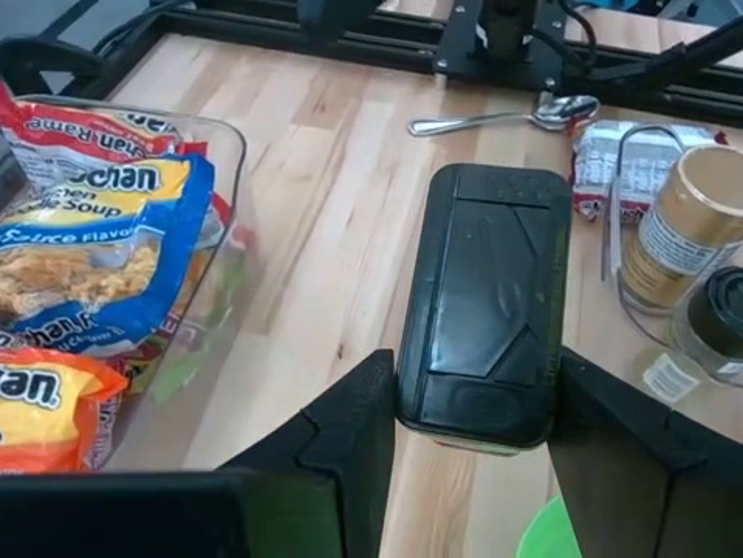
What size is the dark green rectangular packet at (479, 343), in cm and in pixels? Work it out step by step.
True size ≈ 5.9 cm
Edges: (467, 449), (500, 166)
Size in pixels = sqrt((500 - 467)^2 + (449 - 166)^2) = 285 px
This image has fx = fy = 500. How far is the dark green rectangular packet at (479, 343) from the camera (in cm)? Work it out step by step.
Depth = focal length * true size / size in pixels = 500 * 5.9 / 285 = 10.4 cm
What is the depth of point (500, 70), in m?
0.487
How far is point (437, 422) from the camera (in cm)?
9.1
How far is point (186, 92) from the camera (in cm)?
48.8
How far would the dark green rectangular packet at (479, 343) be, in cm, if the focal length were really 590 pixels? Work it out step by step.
Depth = focal length * true size / size in pixels = 590 * 5.9 / 285 = 12.2 cm
